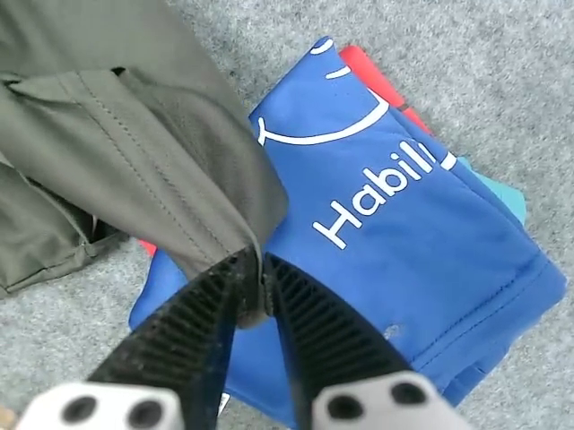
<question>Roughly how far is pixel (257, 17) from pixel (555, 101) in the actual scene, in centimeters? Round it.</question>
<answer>17 cm</answer>
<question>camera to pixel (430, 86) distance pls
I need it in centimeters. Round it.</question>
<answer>22 cm</answer>
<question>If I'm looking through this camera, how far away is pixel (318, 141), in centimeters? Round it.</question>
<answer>18 cm</answer>
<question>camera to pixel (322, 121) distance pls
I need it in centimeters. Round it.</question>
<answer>18 cm</answer>
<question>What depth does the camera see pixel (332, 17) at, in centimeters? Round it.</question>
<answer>20 cm</answer>
